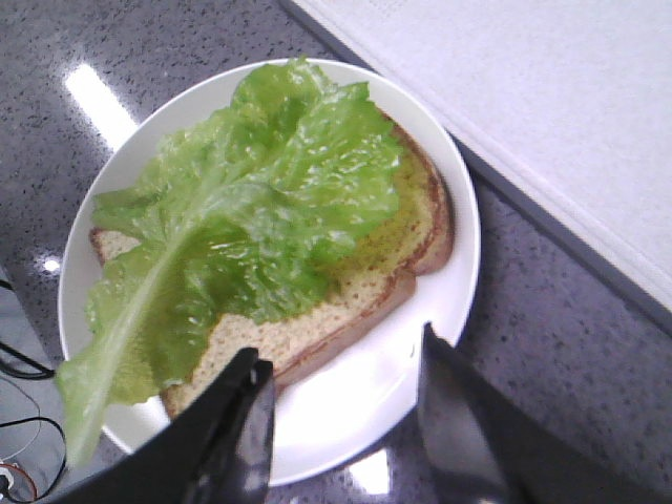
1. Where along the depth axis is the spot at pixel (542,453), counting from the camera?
approximately 0.070 m
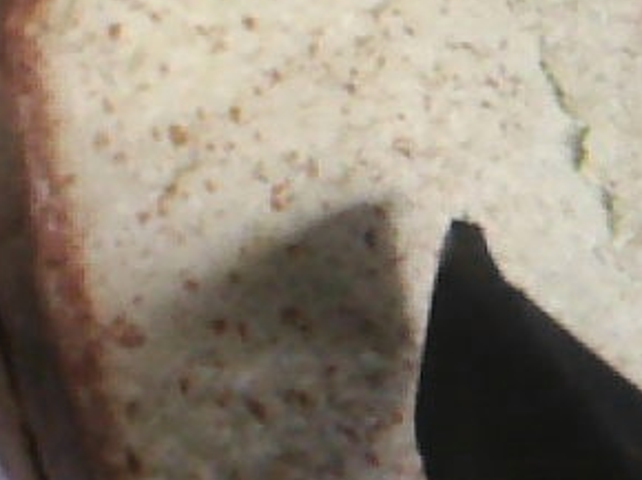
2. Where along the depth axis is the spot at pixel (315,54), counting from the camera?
approximately 0.131 m
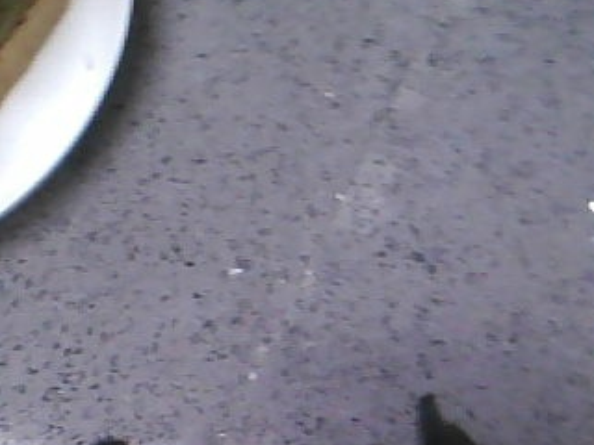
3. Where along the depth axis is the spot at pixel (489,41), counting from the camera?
approximately 0.303 m
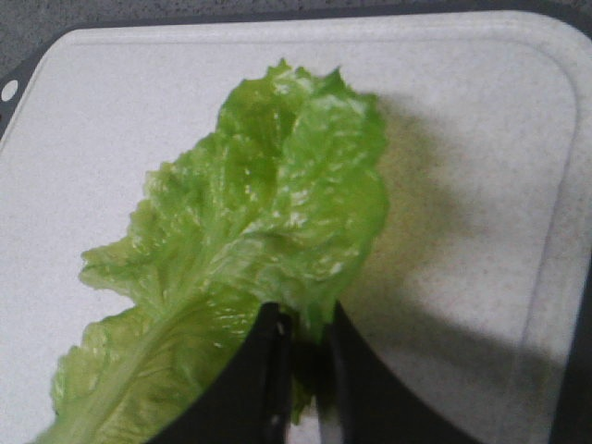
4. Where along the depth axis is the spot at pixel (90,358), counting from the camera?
approximately 0.141 m
